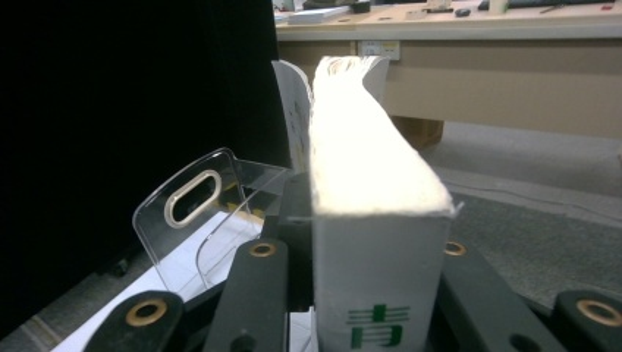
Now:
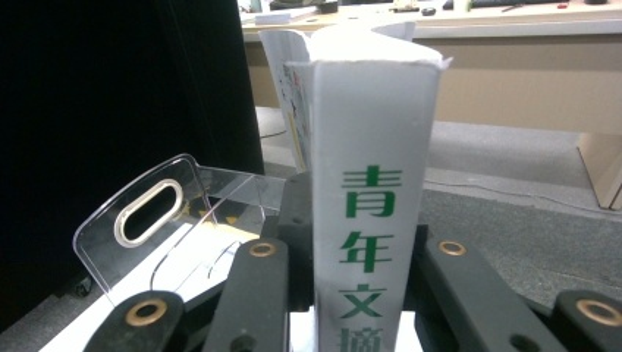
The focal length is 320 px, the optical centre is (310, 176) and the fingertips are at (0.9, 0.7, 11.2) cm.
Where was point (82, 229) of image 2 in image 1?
[140, 209]
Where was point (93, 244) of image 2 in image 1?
[146, 223]
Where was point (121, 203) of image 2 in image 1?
[169, 189]
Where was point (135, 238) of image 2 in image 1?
[181, 220]
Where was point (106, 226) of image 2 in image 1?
[158, 208]
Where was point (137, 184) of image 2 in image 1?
[184, 172]
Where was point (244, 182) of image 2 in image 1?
[276, 176]
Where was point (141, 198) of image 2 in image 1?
[187, 186]
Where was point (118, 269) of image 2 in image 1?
[162, 247]
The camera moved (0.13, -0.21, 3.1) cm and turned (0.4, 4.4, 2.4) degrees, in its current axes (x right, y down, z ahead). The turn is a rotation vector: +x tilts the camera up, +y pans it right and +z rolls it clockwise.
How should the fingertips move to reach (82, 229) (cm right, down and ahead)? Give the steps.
Match in image 1: (140, 209)
Lens distortion: small
With the camera's turn undone = (140, 209) rotated by (-0.4, -4.4, -2.4) degrees = (109, 221)
Parallax in x = 109 - 82 = 27 px
Pixels from centre = 109 - 310 = -201 px
Depth = (focal length · move right - pixels from centre · move ahead) / parallax = (320 · 0.13 - (-201) · 3.1) / 27 = (41.6 - (-623.1)) / 27 = 664.7 / 27 = 24.6 cm
Right of the camera ≈ -17.7 cm
Down from the camera ≈ 4.1 cm
Offset = (right, down, depth) - fingertips = (-17.7, 4.1, 24.6) - (0.9, 0.7, 11.2) = (-18.6, 3.4, 13.4) cm
Between the fingers? no
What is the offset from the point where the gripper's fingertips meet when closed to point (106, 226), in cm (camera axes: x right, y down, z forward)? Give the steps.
Match in image 1: (158, 208)
Lens distortion: small
With the camera's turn undone = (158, 208) rotated by (-0.4, -4.4, -2.4) degrees = (128, 219)
Parallax in x = 128 - 106 = 22 px
Pixels from centre = 128 - 310 = -182 px
Depth = (focal length · move right - pixels from centre · move ahead) / parallax = (320 · 0.13 - (-182) · 3.1) / 22 = (41.6 - (-564.2)) / 22 = 605.8 / 22 = 27.5 cm
Right of the camera ≈ -17.7 cm
Down from the camera ≈ 4.4 cm
Offset = (right, down, depth) - fingertips = (-17.7, 4.4, 27.5) - (0.9, 0.7, 11.2) = (-18.6, 3.7, 16.3) cm
Between the fingers? no
